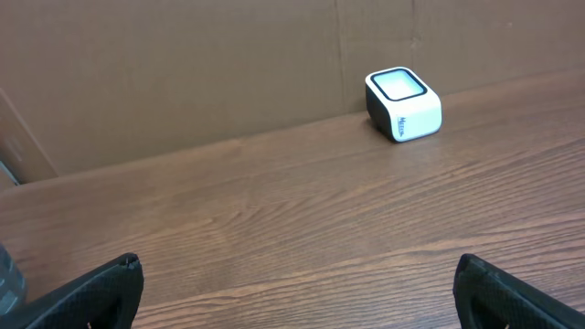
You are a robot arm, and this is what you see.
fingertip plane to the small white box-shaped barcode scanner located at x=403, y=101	40 centimetres
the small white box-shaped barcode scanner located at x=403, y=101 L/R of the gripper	right
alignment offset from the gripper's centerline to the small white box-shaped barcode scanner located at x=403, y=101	17 centimetres right / 4 centimetres down
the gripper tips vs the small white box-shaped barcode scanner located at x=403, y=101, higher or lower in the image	lower
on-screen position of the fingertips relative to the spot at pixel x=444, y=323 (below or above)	above
